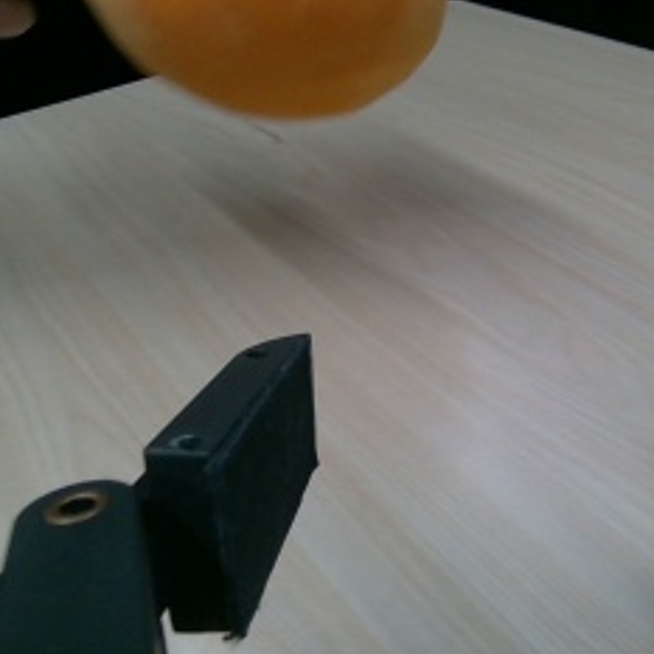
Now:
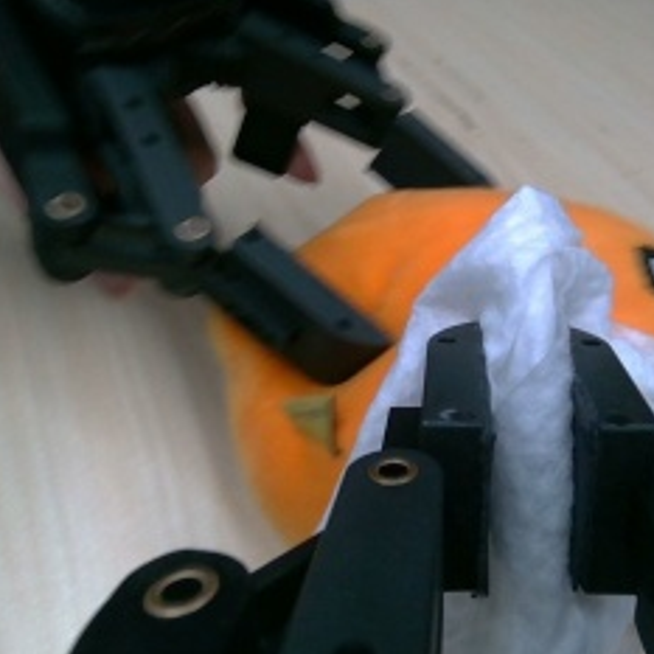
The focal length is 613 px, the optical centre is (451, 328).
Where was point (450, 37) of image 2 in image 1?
hidden
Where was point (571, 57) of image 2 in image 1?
hidden
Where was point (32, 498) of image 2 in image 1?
out of view
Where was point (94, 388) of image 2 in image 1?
out of view
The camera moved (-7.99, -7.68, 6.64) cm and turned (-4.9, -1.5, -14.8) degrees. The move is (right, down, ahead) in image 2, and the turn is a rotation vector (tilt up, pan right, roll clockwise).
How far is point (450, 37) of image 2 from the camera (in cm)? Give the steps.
In image 1: hidden, so can't triangulate
Estimated depth: about 43.4 cm
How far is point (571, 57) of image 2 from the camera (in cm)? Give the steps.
In image 1: hidden, so can't triangulate
Estimated depth: about 44.1 cm
